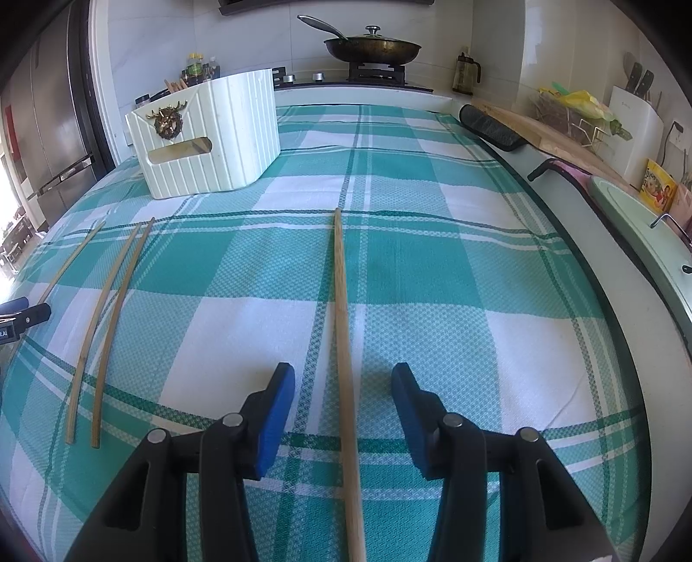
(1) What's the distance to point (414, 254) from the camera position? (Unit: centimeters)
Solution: about 17.7cm
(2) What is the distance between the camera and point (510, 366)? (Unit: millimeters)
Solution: about 120mm
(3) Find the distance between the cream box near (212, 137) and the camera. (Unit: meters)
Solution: about 0.199m
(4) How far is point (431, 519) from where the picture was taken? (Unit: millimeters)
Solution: about 77mm
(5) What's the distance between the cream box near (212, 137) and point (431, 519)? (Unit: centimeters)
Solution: about 31.9cm
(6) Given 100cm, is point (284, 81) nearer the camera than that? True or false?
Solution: true
